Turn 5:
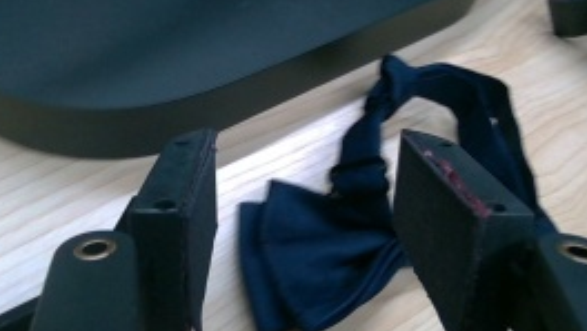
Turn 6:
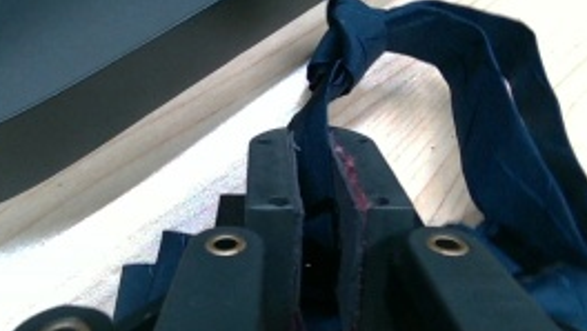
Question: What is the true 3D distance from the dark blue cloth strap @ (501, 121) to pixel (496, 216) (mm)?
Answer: Best guess: 20 mm.

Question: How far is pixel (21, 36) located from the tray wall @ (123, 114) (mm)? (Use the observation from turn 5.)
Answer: I get 80 mm.

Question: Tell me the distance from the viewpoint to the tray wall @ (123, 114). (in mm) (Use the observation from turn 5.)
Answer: I'd say 151 mm.

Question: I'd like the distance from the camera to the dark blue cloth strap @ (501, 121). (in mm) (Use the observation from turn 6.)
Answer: Around 104 mm.

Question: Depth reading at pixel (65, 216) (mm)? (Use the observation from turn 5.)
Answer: Approximately 157 mm.

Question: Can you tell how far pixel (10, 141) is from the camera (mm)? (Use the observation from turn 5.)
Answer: Roughly 164 mm from the viewpoint.

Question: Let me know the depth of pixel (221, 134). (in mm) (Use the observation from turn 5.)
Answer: Somewhere near 187 mm.

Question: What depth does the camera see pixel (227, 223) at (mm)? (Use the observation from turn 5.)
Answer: Approximately 168 mm.

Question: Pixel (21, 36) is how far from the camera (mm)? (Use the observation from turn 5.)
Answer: Close to 190 mm.

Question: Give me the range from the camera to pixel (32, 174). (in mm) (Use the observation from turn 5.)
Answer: 162 mm, roughly.

